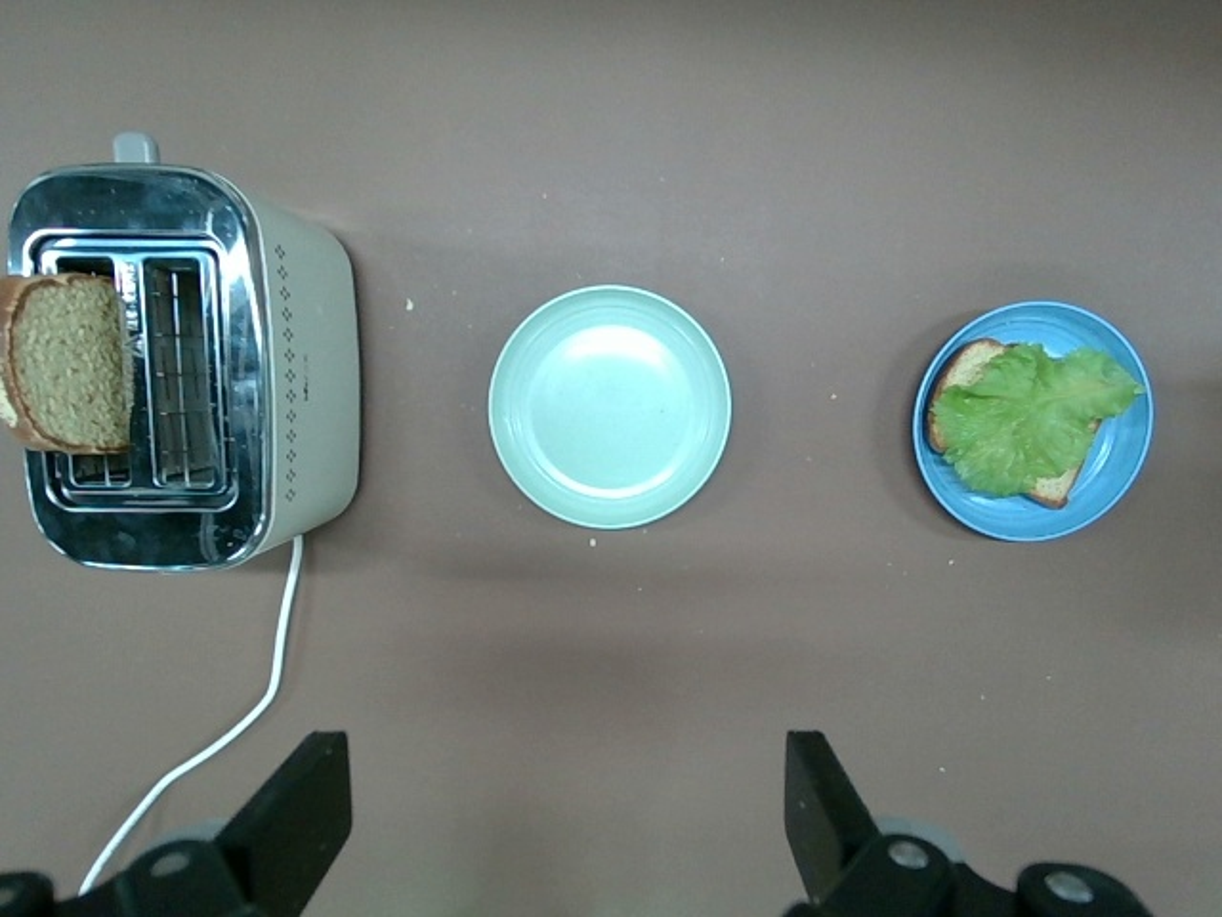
Were the photo reflected across its vertical midline, where would the lettuce at x=1016, y=428 end up, right or left? Answer: left
Facing the lens head-on, would the blue plate at x=1058, y=325 be off to your left or right? Answer: left
If the toaster at x=235, y=291 were knocked directly away from the lettuce at x=1016, y=428, would it slide toward the left or right edge of the picture? Answer: left
